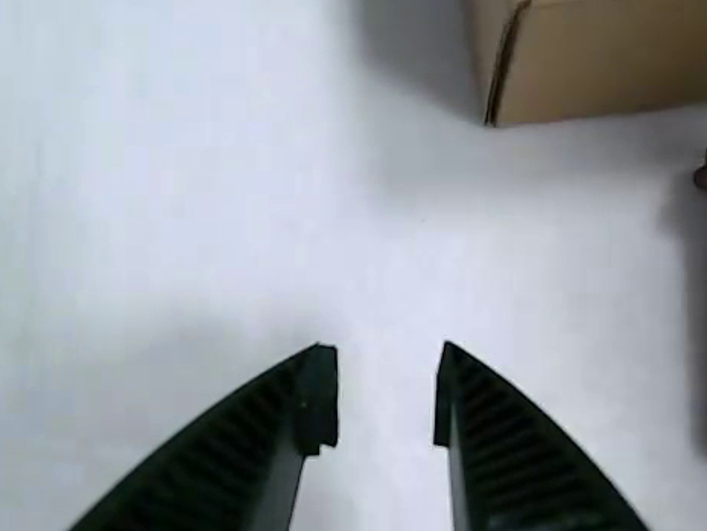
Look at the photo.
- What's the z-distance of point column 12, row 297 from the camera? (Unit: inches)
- 7.2 in
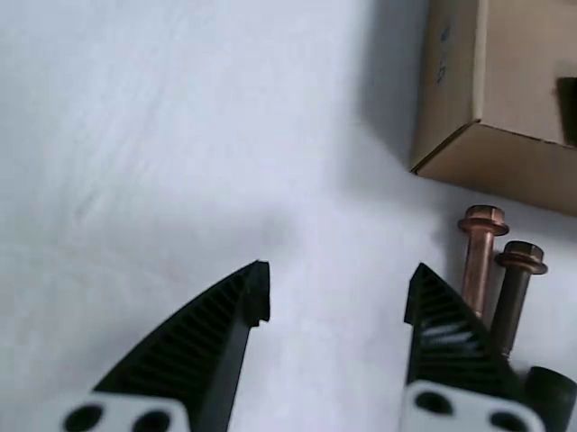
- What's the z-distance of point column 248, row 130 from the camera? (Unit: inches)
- 7.8 in
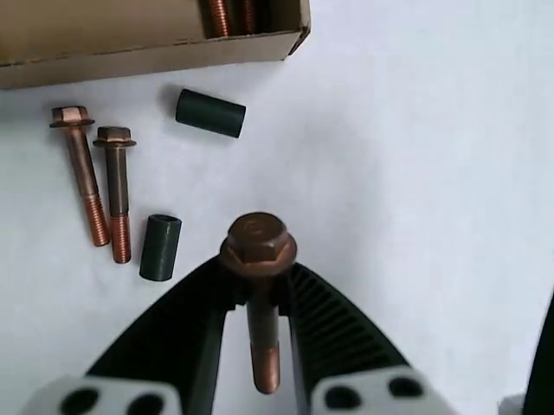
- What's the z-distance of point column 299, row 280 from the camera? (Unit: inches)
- 4.7 in
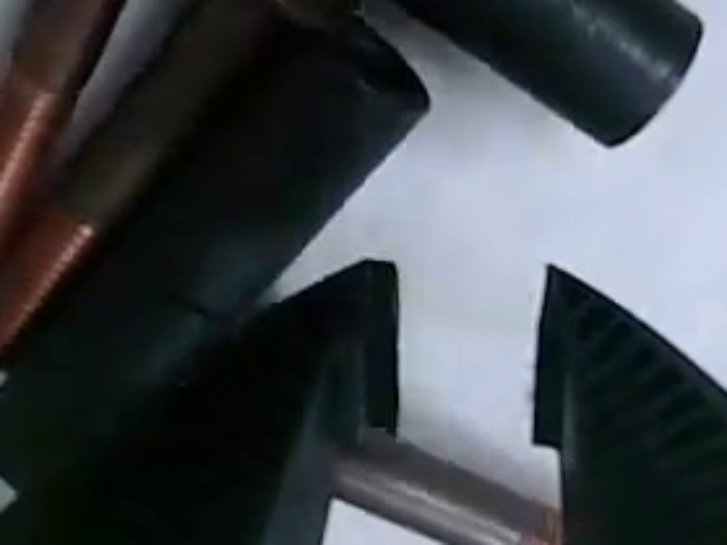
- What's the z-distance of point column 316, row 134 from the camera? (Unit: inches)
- 4.9 in
